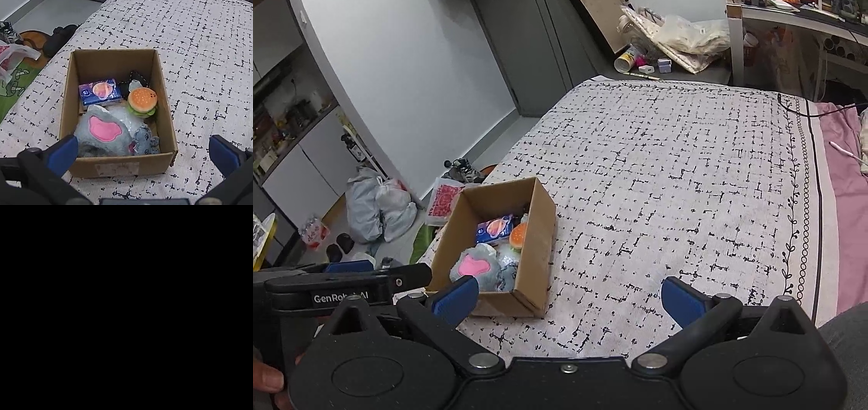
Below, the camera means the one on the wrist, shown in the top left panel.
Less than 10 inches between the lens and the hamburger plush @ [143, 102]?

no

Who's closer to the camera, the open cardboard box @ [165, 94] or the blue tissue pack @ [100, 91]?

the open cardboard box

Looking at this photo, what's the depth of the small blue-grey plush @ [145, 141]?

34.0 centimetres

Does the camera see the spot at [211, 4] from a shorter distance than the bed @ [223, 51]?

no

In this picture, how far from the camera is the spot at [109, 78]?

44.4 centimetres

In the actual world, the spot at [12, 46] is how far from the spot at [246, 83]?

108.4 centimetres

